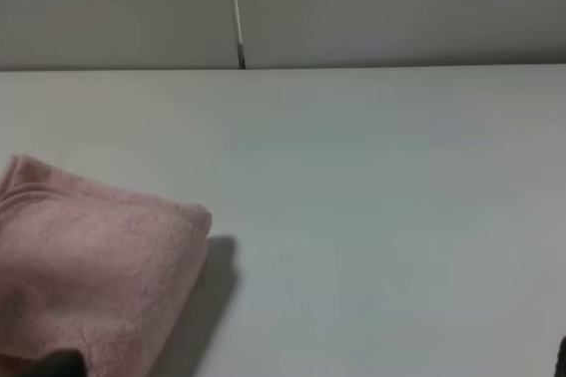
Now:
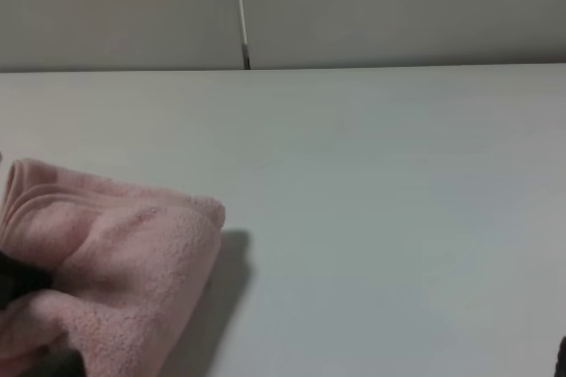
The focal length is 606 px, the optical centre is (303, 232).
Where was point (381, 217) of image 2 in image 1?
[372, 221]
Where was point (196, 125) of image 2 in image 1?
[188, 126]
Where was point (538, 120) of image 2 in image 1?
[532, 122]
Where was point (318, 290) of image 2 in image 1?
[306, 296]
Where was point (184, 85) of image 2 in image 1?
[177, 85]
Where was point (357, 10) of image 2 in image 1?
[352, 10]
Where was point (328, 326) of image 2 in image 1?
[315, 333]
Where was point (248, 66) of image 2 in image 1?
[243, 65]
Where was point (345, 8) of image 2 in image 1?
[340, 8]
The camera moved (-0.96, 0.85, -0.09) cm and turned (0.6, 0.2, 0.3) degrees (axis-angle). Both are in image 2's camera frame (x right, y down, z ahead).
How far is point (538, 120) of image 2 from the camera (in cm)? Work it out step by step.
Match in image 1: (532, 122)
Lens distortion: small
Without the rotation = (532, 122) rotated by (-0.6, -0.2, -0.3) degrees = (529, 127)
Parallax in x = 529 - 538 = -9 px, too small to triangulate
Estimated depth ~ 58.7 cm
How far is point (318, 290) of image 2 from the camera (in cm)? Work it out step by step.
Match in image 1: (306, 296)
Lens distortion: small
Without the rotation = (306, 296) rotated by (-0.6, -0.2, -0.3) degrees = (304, 302)
Parallax in x = 304 - 318 = -14 px
Pixels from centre = 304 - 303 = 1 px
Depth = (focal length * move right - pixels from centre * move ahead) / parallax = (606 * (-0.96) - 1 * (-0.09)) / (-14) = (-581.76 - (-0.09)) / (-14) = -581.67 / (-14) = 41.5 cm
